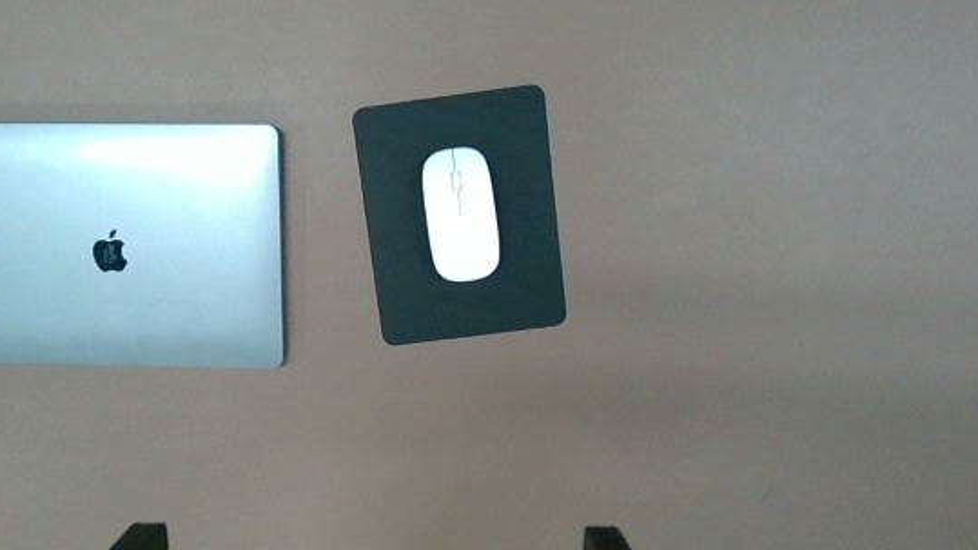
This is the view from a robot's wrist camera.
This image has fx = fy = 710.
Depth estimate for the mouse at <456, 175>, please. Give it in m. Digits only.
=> 0.582
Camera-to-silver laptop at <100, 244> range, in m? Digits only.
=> 0.613
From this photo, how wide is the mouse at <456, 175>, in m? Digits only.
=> 0.056
